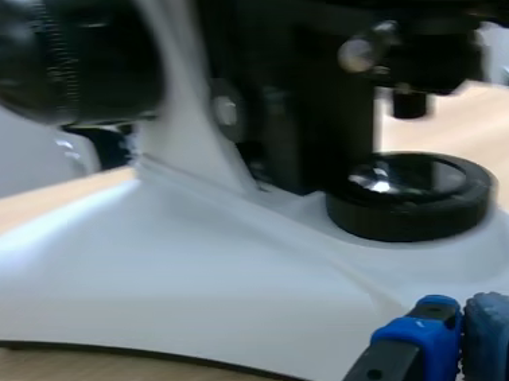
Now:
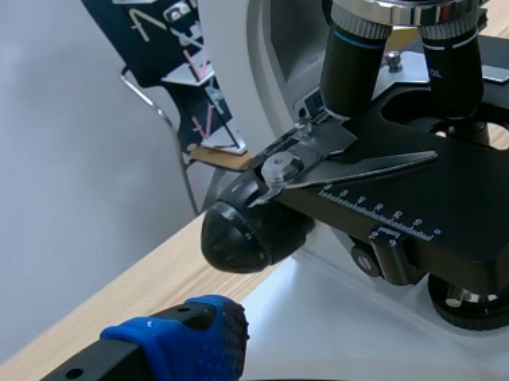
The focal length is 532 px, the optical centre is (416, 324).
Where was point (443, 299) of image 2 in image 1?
[342, 193]
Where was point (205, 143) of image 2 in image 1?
hidden
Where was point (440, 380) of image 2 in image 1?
[318, 337]
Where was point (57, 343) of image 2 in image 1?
out of view
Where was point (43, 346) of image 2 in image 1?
out of view
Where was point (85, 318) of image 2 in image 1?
out of view
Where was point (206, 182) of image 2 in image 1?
hidden
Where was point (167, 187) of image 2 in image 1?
hidden
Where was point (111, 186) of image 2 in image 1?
out of view
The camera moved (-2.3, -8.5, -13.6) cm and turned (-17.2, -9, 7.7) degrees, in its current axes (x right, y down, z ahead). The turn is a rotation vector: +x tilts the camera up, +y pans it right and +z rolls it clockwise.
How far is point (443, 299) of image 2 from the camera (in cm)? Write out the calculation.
Match in image 1: (342, 193)
Lens distortion: small
Without the rotation = (342, 193) rotated by (17.2, 9, -7.7) degrees = (392, 15)
Disparity in y = 15 - 299 = -284 px
Pixels from centre = 15 - 324 = -309 px
Depth = (focal length × move down - pixels from centre × move ahead) / disparity = (532 × (-8.5) - (-309) × (-13.6)) / (-284) = (-4522 - 4202.4) / (-284) = -8724.4 / (-284) = 30.7 cm
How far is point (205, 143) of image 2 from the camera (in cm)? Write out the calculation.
Match in image 1: hidden, so can't triangulate
Estimated depth ≈ 126.4 cm
